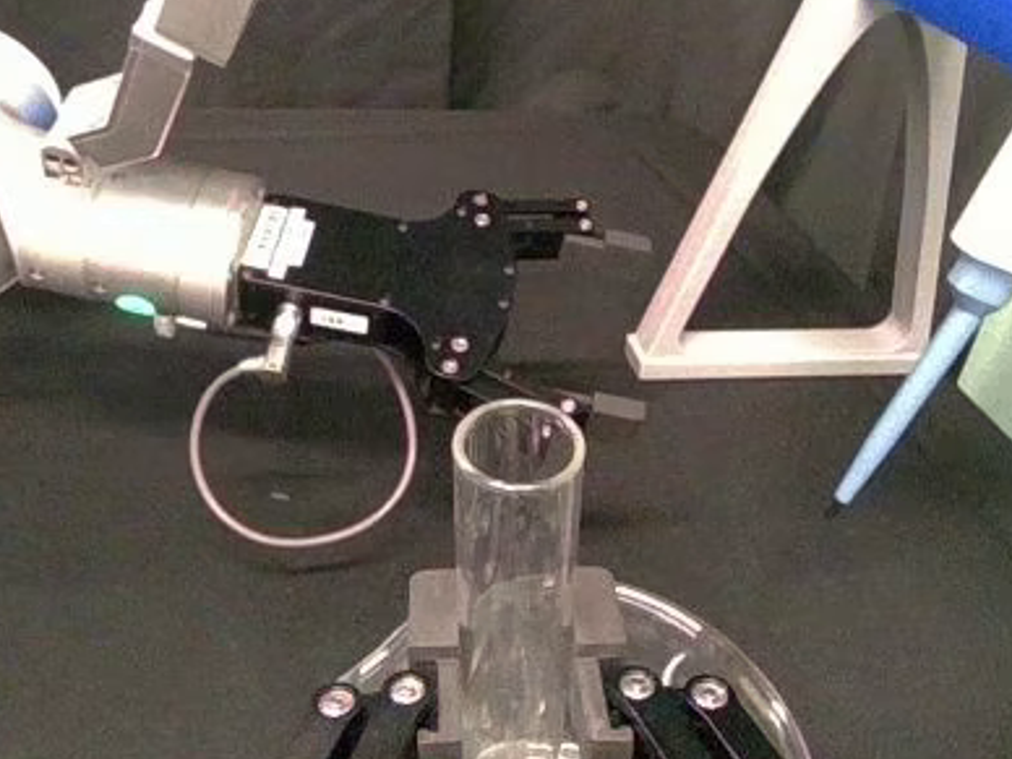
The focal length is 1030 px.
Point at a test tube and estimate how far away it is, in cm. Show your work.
Location: (520, 452)
Endpoints: (460, 605), (569, 605)
Apparent size = 569 - 460 = 109 px
Real size ≈ 1.5 cm
Distance from the camera = focal length · real size / apparent size = 1030 · 1.5 / 109 = 14.2 cm
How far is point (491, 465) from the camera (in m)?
0.140
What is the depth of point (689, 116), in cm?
85.2
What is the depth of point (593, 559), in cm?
42.3
